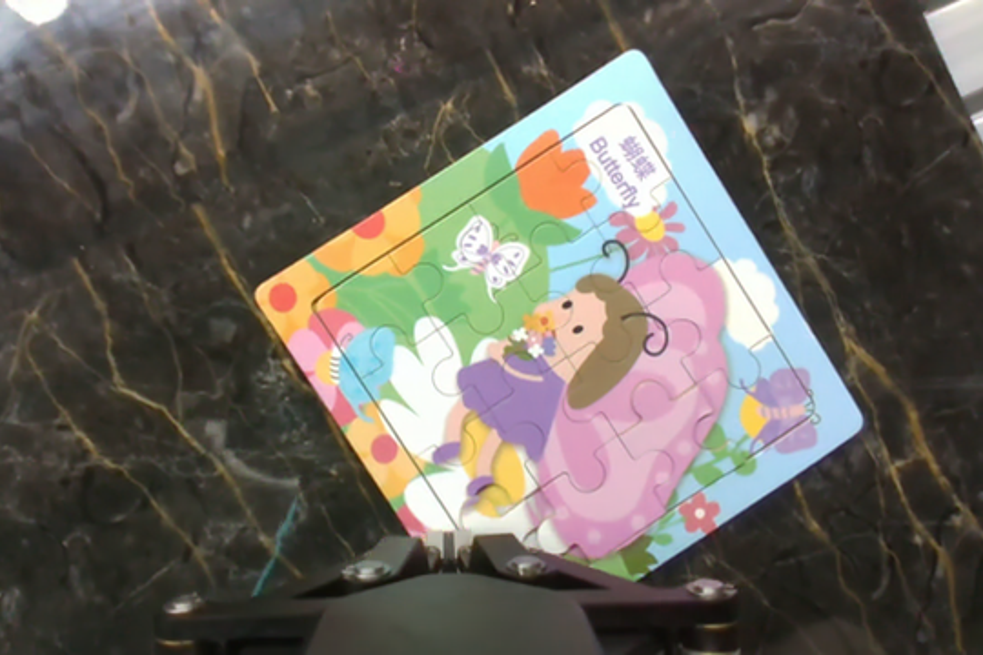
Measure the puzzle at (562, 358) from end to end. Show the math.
Real span ≈ 14.7 cm
Opposite edges: (374, 479), (753, 238)
Apparent span = √((753 - 374)² + (479 - 238)²) = 449 px
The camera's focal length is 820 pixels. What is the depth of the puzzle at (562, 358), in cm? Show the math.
Distance from the camera = focal length × real span / apparent span = 820 × 14.7 / 449 = 26.8 cm
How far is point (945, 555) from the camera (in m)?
0.285
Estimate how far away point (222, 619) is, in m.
0.113
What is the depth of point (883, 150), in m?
0.278
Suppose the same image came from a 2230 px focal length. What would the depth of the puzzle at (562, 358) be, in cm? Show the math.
Distance from the camera = focal length × real span / apparent span = 2230 × 14.7 / 449 = 73.0 cm
